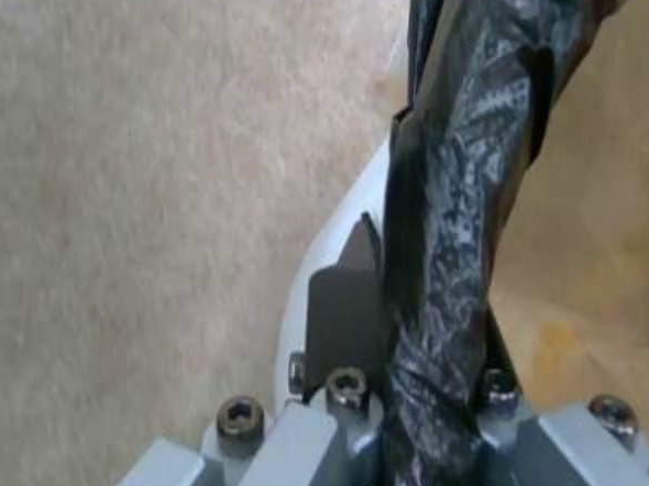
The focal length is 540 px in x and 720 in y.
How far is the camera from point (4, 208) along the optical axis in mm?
372

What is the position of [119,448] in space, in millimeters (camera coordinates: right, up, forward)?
(-137, -103, 358)

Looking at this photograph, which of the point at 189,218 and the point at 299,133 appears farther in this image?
the point at 299,133

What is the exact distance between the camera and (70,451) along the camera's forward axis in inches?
13.72

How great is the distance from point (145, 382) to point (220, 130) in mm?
161

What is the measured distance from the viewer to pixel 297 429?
83 millimetres

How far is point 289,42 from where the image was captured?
0.484 meters

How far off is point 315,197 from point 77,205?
0.181 metres

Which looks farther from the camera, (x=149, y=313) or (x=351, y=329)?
(x=149, y=313)

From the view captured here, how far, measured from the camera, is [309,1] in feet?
1.656

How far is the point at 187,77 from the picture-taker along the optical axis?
443 mm

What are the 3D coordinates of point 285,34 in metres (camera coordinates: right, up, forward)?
(-0.035, 0.140, 0.485)

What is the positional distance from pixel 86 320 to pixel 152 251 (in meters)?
0.058

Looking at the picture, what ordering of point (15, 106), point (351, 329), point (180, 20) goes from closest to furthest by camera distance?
point (351, 329) < point (15, 106) < point (180, 20)

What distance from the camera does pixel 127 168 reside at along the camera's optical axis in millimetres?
407

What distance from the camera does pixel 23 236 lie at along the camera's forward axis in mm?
371

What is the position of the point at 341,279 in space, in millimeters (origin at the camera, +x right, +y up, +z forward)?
(4, -6, 118)

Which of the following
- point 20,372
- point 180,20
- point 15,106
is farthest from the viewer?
point 180,20

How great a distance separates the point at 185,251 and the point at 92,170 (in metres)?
0.080

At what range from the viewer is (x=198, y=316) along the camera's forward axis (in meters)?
0.397

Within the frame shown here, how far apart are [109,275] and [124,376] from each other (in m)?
0.055

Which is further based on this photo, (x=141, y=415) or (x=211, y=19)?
(x=211, y=19)

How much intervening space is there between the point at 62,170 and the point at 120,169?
3.9cm
